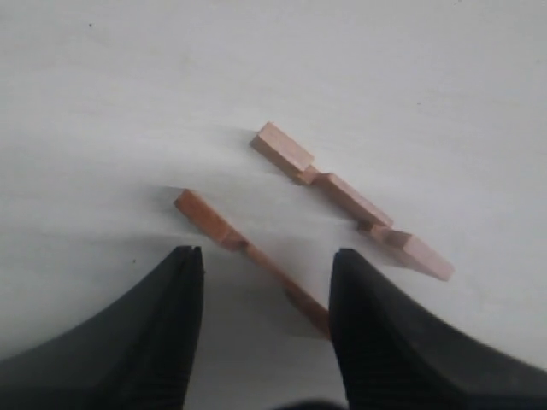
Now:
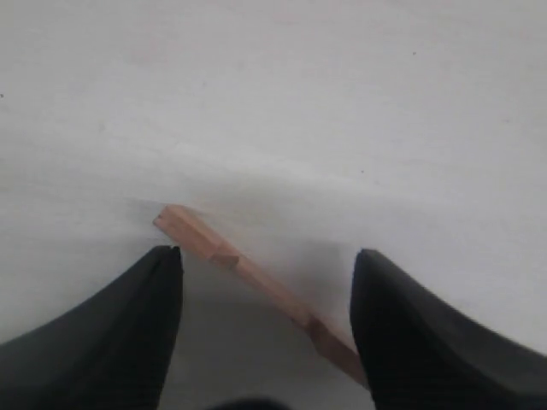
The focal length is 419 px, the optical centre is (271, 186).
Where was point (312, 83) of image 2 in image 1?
[375, 24]
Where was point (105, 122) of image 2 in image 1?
[188, 55]
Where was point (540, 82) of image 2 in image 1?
out of view
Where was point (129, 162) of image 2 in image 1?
[211, 93]
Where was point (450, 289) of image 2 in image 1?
[493, 211]
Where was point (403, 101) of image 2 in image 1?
[455, 43]
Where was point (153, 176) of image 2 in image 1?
[233, 107]
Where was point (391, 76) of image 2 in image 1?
[445, 20]
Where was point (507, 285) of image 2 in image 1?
[539, 208]
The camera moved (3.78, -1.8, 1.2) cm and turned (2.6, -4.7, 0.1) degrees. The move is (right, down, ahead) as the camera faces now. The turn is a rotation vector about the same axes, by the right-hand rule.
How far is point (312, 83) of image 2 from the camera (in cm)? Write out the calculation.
In image 1: (375, 24)
Lens distortion: small
Without the rotation = (375, 24) rotated by (-2.6, 4.7, -0.1) degrees = (410, 42)
Parallax in x = 410 - 312 = 98 px
Pixels from centre = 410 - 271 = 139 px
Depth = (focal length * move right - pixels from centre * move ahead) / parallax = (419 * 3.78 - 139 * 1.2) / 98 = (1583.82 - 166.8) / 98 = 1417.02 / 98 = 14.5 cm
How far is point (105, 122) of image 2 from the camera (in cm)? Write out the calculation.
In image 1: (188, 55)
Lens distortion: small
Without the rotation = (188, 55) rotated by (-2.6, 4.7, -0.1) degrees = (224, 77)
Parallax in x = 224 - 105 = 119 px
Pixels from centre = 224 - 271 = -47 px
Depth = (focal length * move right - pixels from centre * move ahead) / parallax = (419 * 3.78 - (-47) * 1.2) / 119 = (1583.82 - (-56.4)) / 119 = 1640.22 / 119 = 13.8 cm
